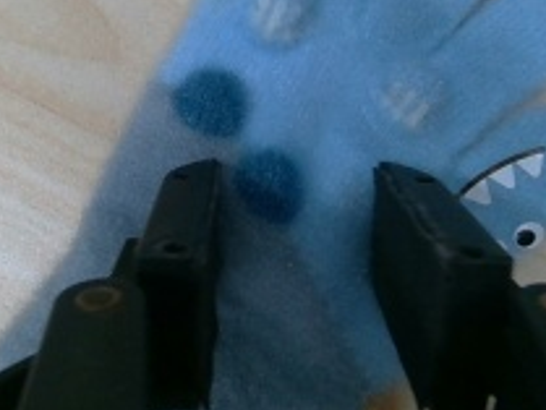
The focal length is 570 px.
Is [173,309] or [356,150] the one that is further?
[356,150]

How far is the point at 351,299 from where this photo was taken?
0.10 m

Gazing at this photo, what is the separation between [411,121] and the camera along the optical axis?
112 millimetres

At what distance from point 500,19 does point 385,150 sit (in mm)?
34

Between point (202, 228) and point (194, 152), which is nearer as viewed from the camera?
point (202, 228)

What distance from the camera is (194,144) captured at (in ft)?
0.37

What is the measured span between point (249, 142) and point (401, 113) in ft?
0.10

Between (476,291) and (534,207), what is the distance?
5.2 cm

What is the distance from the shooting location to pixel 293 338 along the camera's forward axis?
0.378 ft

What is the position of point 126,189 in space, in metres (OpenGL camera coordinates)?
(-0.029, 0.003, -0.112)

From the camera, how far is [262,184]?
11.2cm

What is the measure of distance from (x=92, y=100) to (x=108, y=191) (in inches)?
0.73

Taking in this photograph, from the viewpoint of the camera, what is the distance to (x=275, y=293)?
0.372 ft

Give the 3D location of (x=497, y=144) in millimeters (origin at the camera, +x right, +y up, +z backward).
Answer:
(44, 12, -113)

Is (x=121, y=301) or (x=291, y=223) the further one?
(x=291, y=223)

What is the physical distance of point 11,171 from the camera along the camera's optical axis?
0.11 m

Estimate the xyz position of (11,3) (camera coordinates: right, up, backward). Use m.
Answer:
(-0.053, 0.041, -0.109)

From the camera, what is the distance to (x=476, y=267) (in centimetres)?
6.9

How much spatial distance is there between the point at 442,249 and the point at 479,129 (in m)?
0.05

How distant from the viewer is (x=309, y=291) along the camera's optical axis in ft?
0.37

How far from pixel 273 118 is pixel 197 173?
20 millimetres
